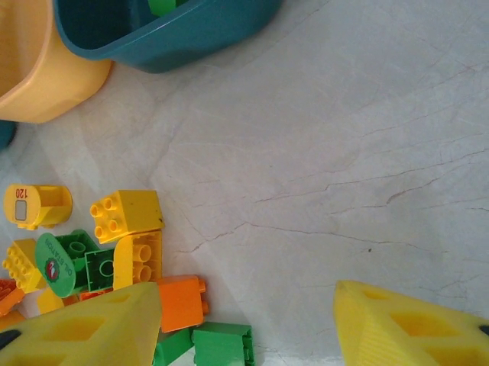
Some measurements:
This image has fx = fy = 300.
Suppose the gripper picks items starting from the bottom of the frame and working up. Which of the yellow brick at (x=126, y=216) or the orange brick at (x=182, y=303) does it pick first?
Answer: the orange brick
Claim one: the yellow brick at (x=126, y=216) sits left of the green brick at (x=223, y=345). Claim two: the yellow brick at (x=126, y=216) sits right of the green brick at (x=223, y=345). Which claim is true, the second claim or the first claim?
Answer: the first claim
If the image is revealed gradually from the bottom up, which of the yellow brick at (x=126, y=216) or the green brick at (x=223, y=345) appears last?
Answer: the yellow brick
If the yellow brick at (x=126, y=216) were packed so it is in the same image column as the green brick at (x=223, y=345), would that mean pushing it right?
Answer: yes
